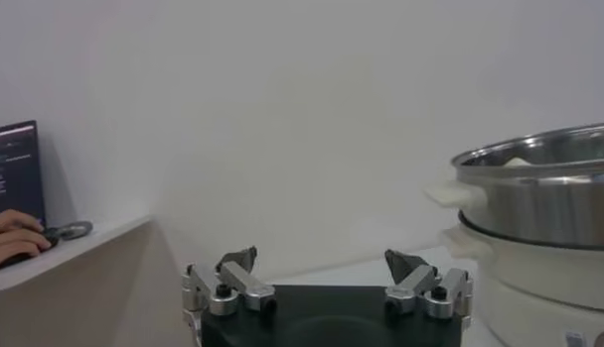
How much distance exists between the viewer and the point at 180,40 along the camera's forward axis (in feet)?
2.21

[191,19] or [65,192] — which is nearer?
[191,19]

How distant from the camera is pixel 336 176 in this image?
27.07 inches

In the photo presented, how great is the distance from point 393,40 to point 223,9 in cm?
34.9

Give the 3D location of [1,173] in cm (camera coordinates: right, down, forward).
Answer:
(-63.3, 0.1, 69.7)

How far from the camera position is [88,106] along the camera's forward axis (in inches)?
27.85

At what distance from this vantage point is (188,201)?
717 mm

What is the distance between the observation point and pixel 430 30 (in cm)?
63.8

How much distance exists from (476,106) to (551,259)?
453mm

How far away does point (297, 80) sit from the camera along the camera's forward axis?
0.67 meters

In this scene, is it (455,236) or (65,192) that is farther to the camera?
(65,192)

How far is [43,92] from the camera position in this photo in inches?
28.02

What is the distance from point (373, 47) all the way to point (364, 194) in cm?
30.1

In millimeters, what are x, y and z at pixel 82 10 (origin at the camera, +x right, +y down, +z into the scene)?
(-454, -338, 683)

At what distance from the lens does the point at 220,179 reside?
2.315 feet

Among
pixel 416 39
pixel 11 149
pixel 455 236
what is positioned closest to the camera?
pixel 455 236

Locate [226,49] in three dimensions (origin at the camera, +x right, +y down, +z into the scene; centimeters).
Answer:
(-15.3, -25.4, 67.0)

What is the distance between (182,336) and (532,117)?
90.5 centimetres

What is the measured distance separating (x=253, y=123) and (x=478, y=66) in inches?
18.40

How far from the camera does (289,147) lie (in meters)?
0.69

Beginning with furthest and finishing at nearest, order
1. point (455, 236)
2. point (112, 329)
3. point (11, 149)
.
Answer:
point (112, 329), point (11, 149), point (455, 236)

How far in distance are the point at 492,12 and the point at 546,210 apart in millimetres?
525

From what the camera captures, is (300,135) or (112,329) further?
(112,329)
